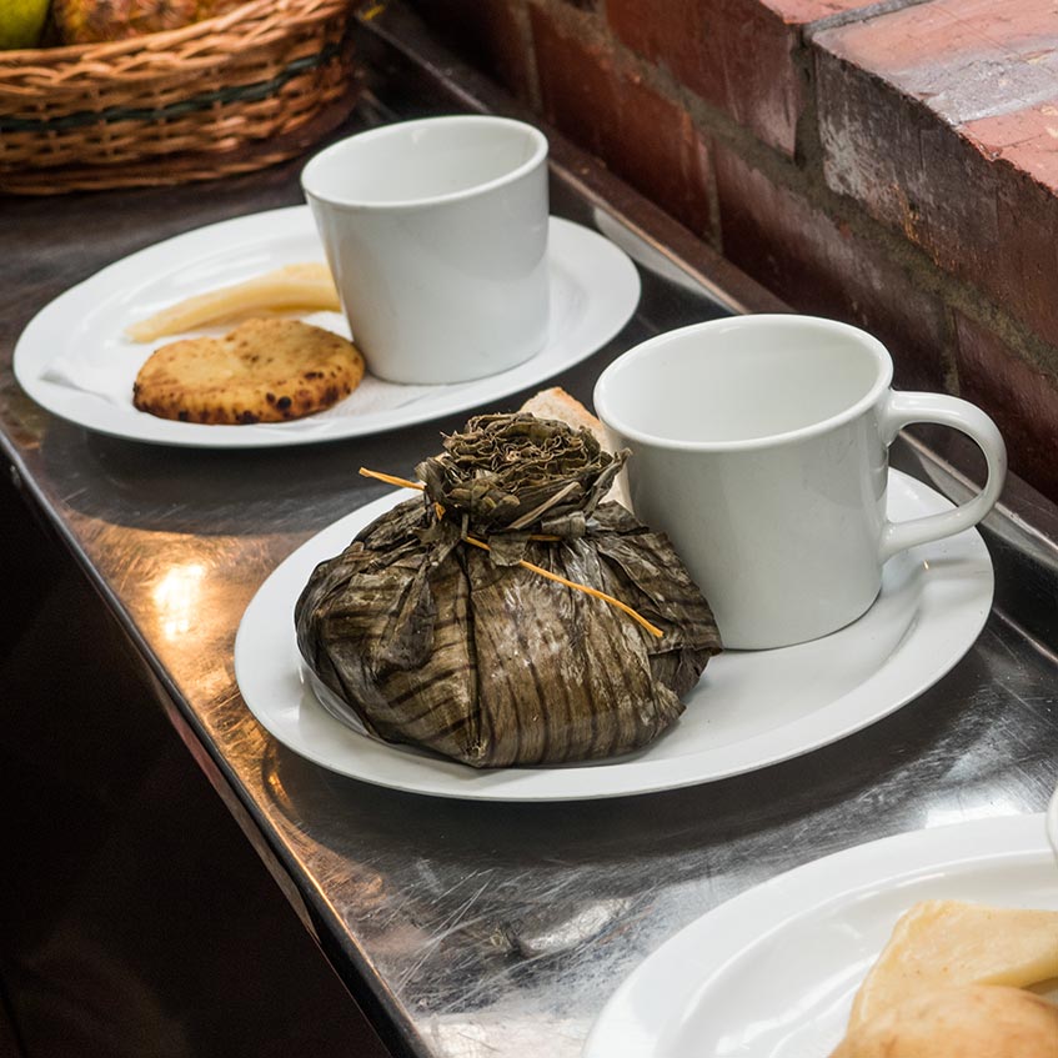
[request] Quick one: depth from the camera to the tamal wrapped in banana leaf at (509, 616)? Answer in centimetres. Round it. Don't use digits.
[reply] Seventy-two centimetres.
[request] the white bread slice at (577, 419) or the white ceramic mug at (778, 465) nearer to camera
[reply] The white ceramic mug.
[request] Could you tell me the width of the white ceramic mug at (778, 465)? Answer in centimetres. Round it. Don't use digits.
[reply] Ten centimetres.
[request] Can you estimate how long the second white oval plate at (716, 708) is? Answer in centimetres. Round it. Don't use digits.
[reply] Twenty-three centimetres.
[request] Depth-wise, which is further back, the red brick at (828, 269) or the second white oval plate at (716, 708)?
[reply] The red brick.
